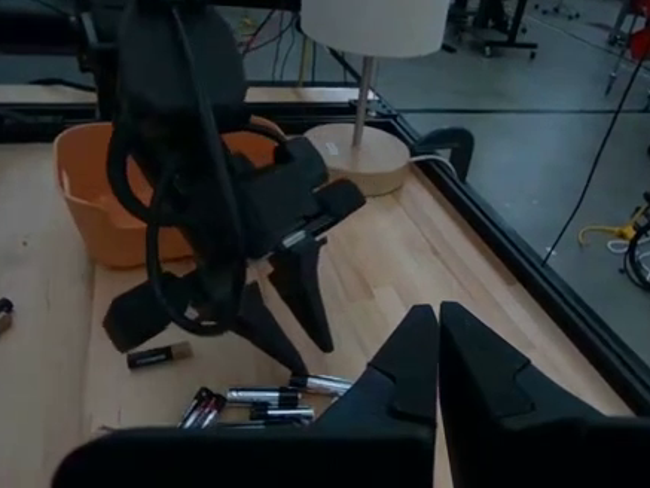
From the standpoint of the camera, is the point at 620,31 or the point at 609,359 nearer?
the point at 609,359

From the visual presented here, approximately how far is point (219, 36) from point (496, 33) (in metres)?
5.00

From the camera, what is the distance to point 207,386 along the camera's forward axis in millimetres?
355

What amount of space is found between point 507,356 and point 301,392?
29.5 cm

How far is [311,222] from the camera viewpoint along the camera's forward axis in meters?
0.35

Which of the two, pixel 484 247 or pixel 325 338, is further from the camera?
pixel 484 247

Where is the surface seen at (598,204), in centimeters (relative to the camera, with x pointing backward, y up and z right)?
(-231.7, 20.1, 139.5)

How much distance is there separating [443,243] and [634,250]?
1.75 meters

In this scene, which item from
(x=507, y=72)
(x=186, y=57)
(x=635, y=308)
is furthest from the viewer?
(x=507, y=72)

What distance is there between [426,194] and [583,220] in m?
1.94

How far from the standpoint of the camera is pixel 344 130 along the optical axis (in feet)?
2.12

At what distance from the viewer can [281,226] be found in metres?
0.28

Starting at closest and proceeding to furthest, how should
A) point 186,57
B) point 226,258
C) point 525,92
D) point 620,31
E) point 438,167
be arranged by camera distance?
point 186,57
point 226,258
point 438,167
point 525,92
point 620,31

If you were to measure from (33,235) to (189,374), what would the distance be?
225 mm

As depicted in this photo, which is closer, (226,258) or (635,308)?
(226,258)

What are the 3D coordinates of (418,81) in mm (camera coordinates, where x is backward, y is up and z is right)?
(-3555, 1222, 707)

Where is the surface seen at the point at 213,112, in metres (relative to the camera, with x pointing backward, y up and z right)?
(-0.252, 0.067, -0.056)

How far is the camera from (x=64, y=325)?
391 millimetres

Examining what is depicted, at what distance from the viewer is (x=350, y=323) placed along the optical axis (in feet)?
1.36

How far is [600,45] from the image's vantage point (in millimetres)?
4876

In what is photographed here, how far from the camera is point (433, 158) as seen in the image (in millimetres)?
634

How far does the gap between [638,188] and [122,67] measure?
293.0 cm

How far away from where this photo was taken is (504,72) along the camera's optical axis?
3.98m
